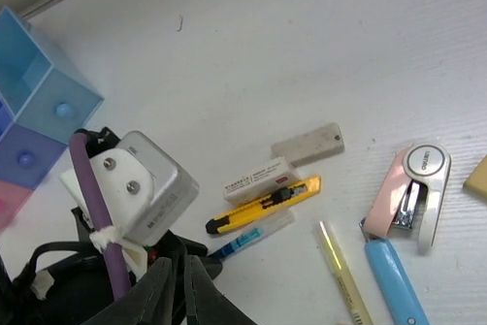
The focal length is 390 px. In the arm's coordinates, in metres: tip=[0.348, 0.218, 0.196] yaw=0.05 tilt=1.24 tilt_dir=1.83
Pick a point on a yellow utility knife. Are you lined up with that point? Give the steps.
Yellow utility knife: at (285, 197)
Going straight down, the gripper lands at: (304, 297)
Offset right in the picture ≈ -0.003 m
Offset up in the picture ≈ 0.077 m
Picture right, in the arm's axes = (cos(yaw), sin(yaw)) = (cos(0.05), sin(0.05)) = (0.999, 0.050)
Picture up, in the arm's axes = (-sin(yaw), cos(yaw)) = (-0.050, 0.999)
Move = offset right × picture right + offset up × picture up = -0.003 × (0.999, 0.050) + 0.077 × (-0.050, 0.999) = (-0.007, 0.077) m
New position = tip + move = (0.348, 0.218) + (-0.007, 0.077) = (0.341, 0.295) m
Length of the move = √((-0.007)² + 0.077²) = 0.077 m
Lined up (within 0.02 m)? 0.077 ≥ 0.02, so no
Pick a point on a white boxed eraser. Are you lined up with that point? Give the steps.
White boxed eraser: at (275, 174)
Going straight down, the gripper lands at: (304, 297)
Offset right in the picture ≈ -0.004 m
Offset up in the picture ≈ 0.089 m
Picture right, in the arm's axes = (cos(yaw), sin(yaw)) = (cos(0.05), sin(0.05)) = (0.999, 0.050)
Picture up, in the arm's axes = (-sin(yaw), cos(yaw)) = (-0.050, 0.999)
Move = offset right × picture right + offset up × picture up = -0.004 × (0.999, 0.050) + 0.089 × (-0.050, 0.999) = (-0.008, 0.089) m
New position = tip + move = (0.348, 0.218) + (-0.008, 0.089) = (0.340, 0.307) m
Length of the move = √((-0.008)² + 0.089²) = 0.089 m
Lined up (within 0.02 m)? 0.089 ≥ 0.02, so no
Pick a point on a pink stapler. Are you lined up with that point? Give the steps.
Pink stapler: at (424, 164)
Going straight down, the gripper lands at: (304, 297)
Offset right in the picture ≈ 0.093 m
Offset up in the picture ≈ 0.075 m
Picture right, in the arm's axes = (cos(yaw), sin(yaw)) = (cos(0.05), sin(0.05)) = (0.999, 0.050)
Picture up, in the arm's axes = (-sin(yaw), cos(yaw)) = (-0.050, 0.999)
Move = offset right × picture right + offset up × picture up = 0.093 × (0.999, 0.050) + 0.075 × (-0.050, 0.999) = (0.089, 0.080) m
New position = tip + move = (0.348, 0.218) + (0.089, 0.080) = (0.437, 0.298) m
Length of the move = √(0.089² + 0.080²) = 0.120 m
Lined up (within 0.02 m)? 0.120 ≥ 0.02, so no
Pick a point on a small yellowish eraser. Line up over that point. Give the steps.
Small yellowish eraser: at (484, 180)
Going straight down, the gripper lands at: (304, 297)
Offset right in the picture ≈ 0.122 m
Offset up in the picture ≈ 0.063 m
Picture right, in the arm's axes = (cos(yaw), sin(yaw)) = (cos(0.05), sin(0.05)) = (0.999, 0.050)
Picture up, in the arm's axes = (-sin(yaw), cos(yaw)) = (-0.050, 0.999)
Move = offset right × picture right + offset up × picture up = 0.122 × (0.999, 0.050) + 0.063 × (-0.050, 0.999) = (0.119, 0.069) m
New position = tip + move = (0.348, 0.218) + (0.119, 0.069) = (0.467, 0.287) m
Length of the move = √(0.119² + 0.069²) = 0.138 m
Already lined up (within 0.02 m)? 0.138 ≥ 0.02, so no
